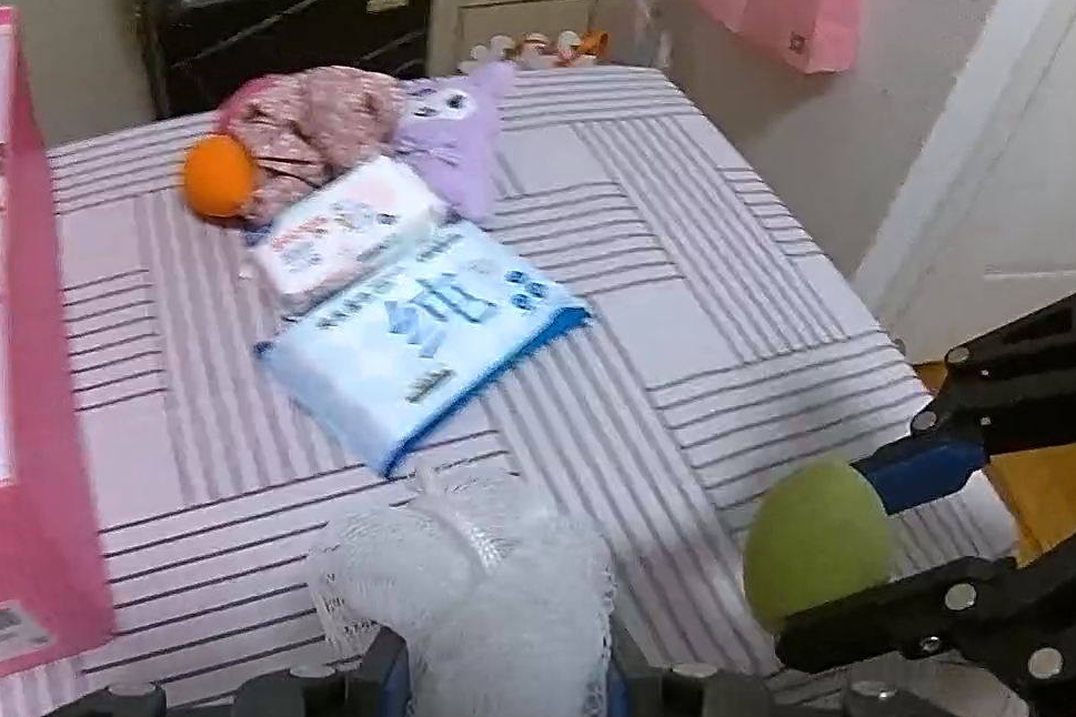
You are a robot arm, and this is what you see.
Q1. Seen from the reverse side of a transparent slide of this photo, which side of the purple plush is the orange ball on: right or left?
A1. Right

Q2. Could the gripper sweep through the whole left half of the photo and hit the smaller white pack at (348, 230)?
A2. Yes

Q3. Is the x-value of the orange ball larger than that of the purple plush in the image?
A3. No

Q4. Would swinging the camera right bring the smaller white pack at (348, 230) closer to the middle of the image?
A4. No

